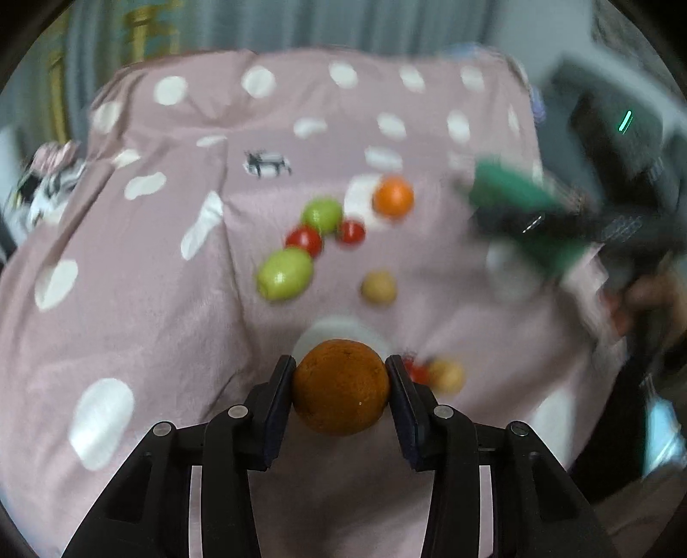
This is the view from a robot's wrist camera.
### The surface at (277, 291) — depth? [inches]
That's 7.1 in.

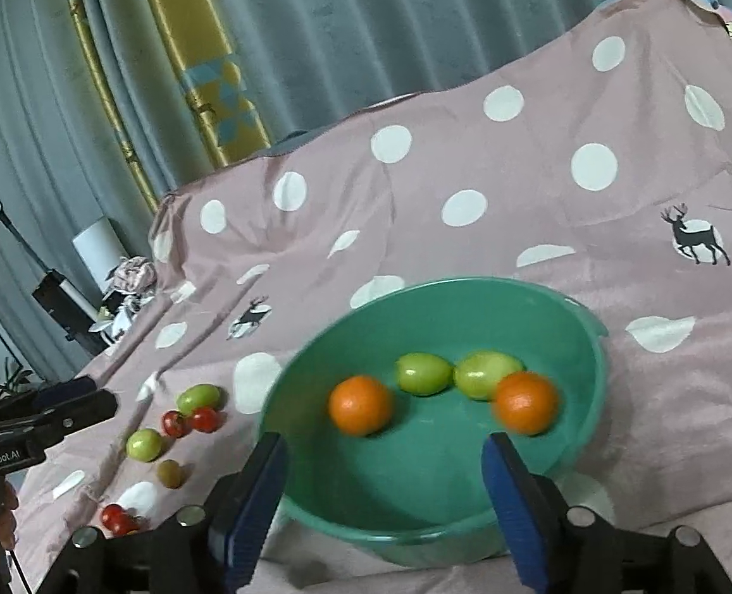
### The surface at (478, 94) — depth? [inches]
That's 22.3 in.

